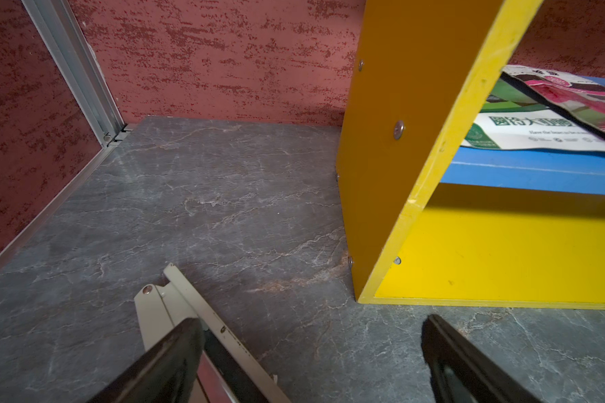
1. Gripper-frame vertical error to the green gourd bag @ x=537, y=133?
59 mm up.
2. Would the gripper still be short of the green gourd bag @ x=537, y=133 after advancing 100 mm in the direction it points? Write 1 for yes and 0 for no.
0
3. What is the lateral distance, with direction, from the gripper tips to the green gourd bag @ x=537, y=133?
130 mm to the right.
